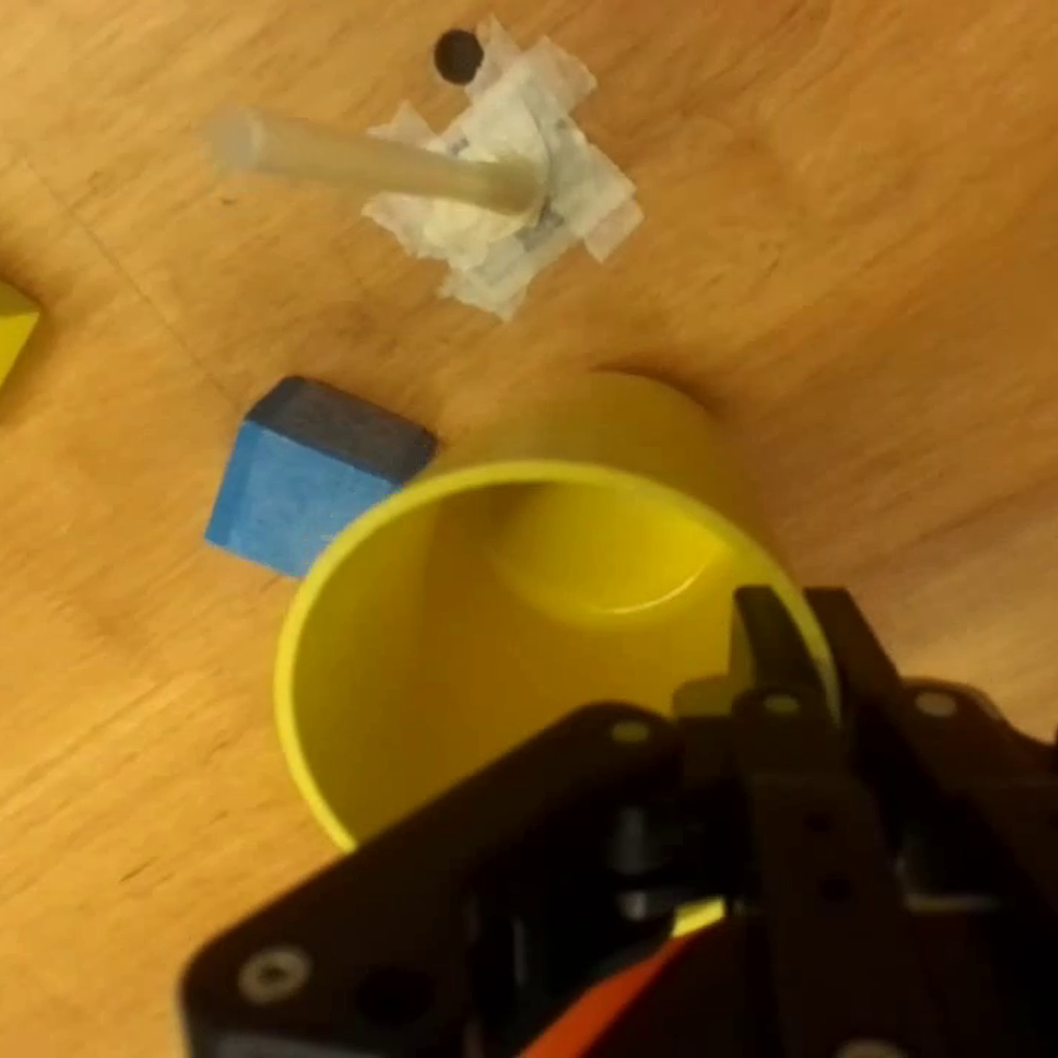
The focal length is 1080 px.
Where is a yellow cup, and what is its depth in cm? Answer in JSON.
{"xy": [515, 600], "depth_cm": 21.8}
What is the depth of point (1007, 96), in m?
0.198
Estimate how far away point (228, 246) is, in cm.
21.5
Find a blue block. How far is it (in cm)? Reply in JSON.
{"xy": [326, 453], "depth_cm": 20.3}
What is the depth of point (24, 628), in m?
0.254
